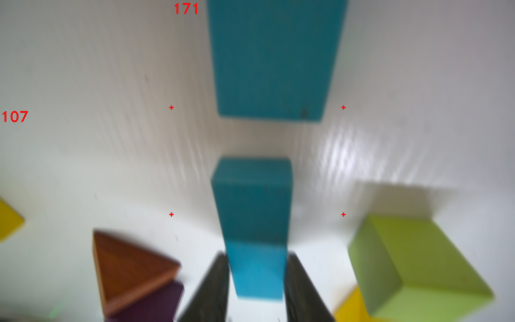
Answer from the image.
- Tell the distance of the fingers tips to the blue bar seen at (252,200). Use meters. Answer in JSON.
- {"result_m": 0.046}
